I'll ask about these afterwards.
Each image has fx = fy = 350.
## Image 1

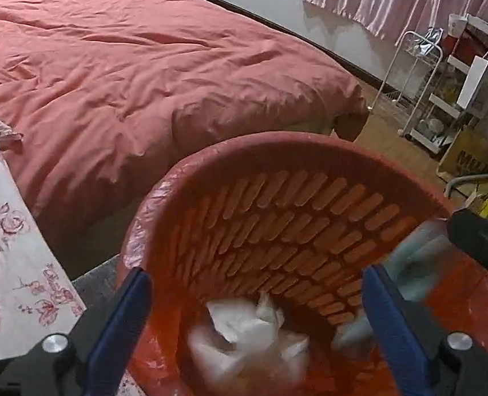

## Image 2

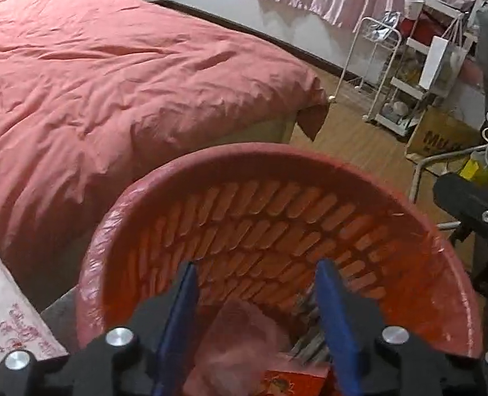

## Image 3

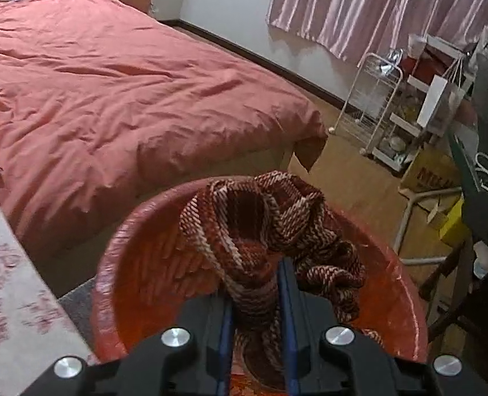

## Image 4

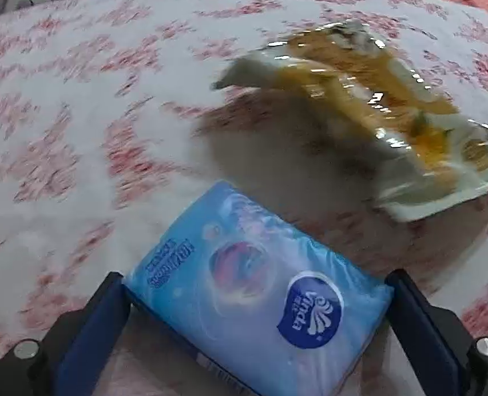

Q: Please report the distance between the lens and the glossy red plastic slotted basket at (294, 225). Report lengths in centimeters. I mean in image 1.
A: I'd estimate 34.1 cm.
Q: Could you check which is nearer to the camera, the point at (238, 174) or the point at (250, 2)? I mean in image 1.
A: The point at (238, 174) is closer.
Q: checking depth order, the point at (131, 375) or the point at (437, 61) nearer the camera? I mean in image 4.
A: It's the point at (131, 375).
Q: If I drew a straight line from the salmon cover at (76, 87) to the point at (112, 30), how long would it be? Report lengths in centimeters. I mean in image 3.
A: It comes to 55.6 cm.
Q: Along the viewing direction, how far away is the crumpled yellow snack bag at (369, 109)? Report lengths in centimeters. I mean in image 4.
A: 12.5 cm from the camera.
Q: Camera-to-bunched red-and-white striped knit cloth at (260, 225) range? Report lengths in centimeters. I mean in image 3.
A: It's about 11.4 cm away.
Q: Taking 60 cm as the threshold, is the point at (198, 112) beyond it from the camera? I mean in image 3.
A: Yes.
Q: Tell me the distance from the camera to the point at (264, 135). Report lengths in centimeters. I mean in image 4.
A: 16.6 cm, roughly.
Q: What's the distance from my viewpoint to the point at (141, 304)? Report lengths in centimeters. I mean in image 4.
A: I'd estimate 10.5 cm.
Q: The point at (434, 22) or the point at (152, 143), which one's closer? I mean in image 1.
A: The nearer one is the point at (152, 143).
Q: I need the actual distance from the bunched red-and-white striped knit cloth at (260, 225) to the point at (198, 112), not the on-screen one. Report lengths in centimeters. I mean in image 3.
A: 82.6 cm or so.
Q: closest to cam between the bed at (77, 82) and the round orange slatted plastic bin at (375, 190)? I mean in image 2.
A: The round orange slatted plastic bin is the nearer one.
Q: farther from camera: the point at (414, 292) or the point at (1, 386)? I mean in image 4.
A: It would be the point at (414, 292).
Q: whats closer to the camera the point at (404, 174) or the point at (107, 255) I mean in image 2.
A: The point at (107, 255).
